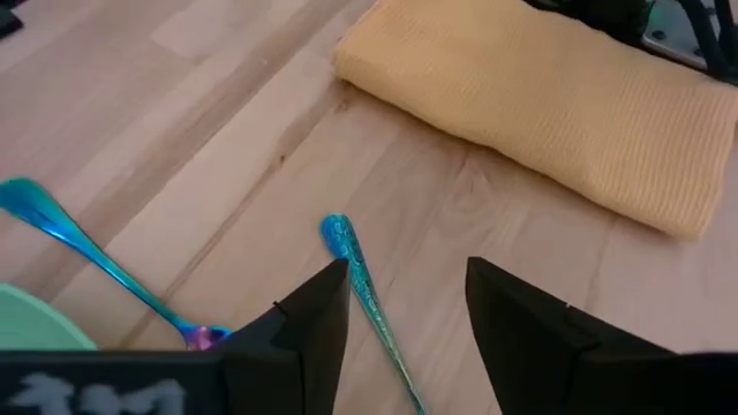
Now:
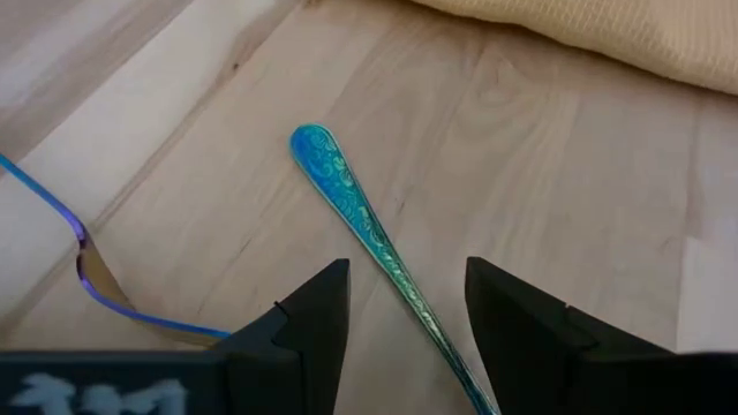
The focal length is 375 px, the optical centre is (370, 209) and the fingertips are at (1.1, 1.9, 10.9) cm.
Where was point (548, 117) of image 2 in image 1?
[503, 223]
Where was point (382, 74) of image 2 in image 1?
[389, 175]
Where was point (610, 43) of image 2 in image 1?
[556, 171]
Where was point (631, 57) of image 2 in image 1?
[569, 183]
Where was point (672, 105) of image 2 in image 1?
[593, 222]
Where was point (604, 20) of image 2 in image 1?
[552, 155]
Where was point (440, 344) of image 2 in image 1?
[405, 381]
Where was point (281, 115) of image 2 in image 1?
[314, 205]
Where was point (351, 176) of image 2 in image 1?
[360, 256]
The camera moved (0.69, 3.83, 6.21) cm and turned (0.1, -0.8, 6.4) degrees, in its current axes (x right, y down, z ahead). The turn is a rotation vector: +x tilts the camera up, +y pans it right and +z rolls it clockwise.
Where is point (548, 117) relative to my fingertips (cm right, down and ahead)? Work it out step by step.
In image 1: (503, 223)
Lens distortion: small
Without the rotation = (503, 223) rotated by (-0.1, 0.8, -6.4) degrees = (510, 208)
Parallax in y = 208 - 117 = 91 px
Pixels from centre = 208 - 209 = -1 px
Depth = (focal length × move down - pixels from centre × move ahead) / parallax = (375 × 3.83 - (-1) × 6.21) / 91 = (1436.25 - (-6.21)) / 91 = 1442.46 / 91 = 15.9 cm
Right of the camera = (x - centre x) × depth / focal length = (548 - 370) × 15.9 / 375 = 7.5 cm
Down from the camera = (y - centre y) × depth / focal length = (117 - 209) × 15.9 / 375 = -3.9 cm
From the fingertips = (right, down, depth) - fingertips = (7.5, -3.9, 15.9) - (1.1, 1.9, 10.9) = (6.4, -5.8, 5.0) cm
Between the fingers? no
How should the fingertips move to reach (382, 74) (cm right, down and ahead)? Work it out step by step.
In image 1: (389, 175)
Lens distortion: small
Without the rotation = (389, 175) rotated by (-0.1, 0.8, -6.4) degrees = (390, 173)
Parallax in y = 173 - 74 = 99 px
Pixels from centre = 173 - 209 = -36 px
Depth = (focal length × move down - pixels from centre × move ahead) / parallax = (375 × 3.83 - (-36) × 6.21) / 99 = (1436.25 - (-223.56)) / 99 = 1659.81 / 99 = 16.8 cm
Right of the camera = (x - centre x) × depth / focal length = (382 - 370) × 16.8 / 375 = 0.5 cm
Down from the camera = (y - centre y) × depth / focal length = (74 - 209) × 16.8 / 375 = -6.0 cm
From the fingertips = (right, down, depth) - fingertips = (0.5, -6.0, 16.8) - (1.1, 1.9, 10.9) = (-0.6, -7.9, 5.9) cm
Between the fingers? no
